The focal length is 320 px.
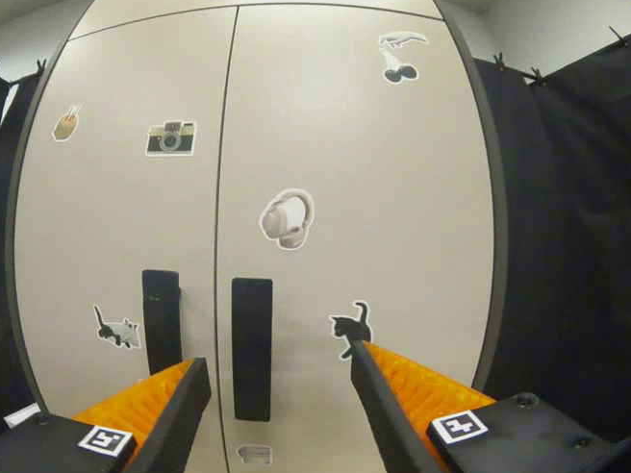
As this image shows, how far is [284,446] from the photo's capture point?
26.1 cm

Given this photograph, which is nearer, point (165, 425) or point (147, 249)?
point (165, 425)

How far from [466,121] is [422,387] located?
28.5cm

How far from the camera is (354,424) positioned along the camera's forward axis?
264mm

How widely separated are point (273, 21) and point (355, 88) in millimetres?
135

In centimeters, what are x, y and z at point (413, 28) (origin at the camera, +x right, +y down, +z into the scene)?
(12.8, -27.3, 27.3)

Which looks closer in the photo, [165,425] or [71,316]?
[165,425]

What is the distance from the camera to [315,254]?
260 millimetres

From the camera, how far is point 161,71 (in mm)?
262

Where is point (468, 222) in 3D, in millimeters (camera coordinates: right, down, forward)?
(148, -14, 270)

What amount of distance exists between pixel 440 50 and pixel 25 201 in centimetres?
52.6

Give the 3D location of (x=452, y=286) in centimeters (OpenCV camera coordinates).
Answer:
(13.0, 5.3, 26.8)

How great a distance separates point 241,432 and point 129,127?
386 mm

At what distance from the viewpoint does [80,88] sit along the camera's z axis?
25.0 cm

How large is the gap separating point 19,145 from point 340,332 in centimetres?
44.4

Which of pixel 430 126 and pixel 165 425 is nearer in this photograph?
pixel 165 425

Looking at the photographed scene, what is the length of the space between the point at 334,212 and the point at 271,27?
24.1 centimetres

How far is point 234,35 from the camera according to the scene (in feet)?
0.859

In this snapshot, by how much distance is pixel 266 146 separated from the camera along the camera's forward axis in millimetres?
260

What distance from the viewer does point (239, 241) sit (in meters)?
0.257

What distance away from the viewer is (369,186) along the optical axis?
265 mm
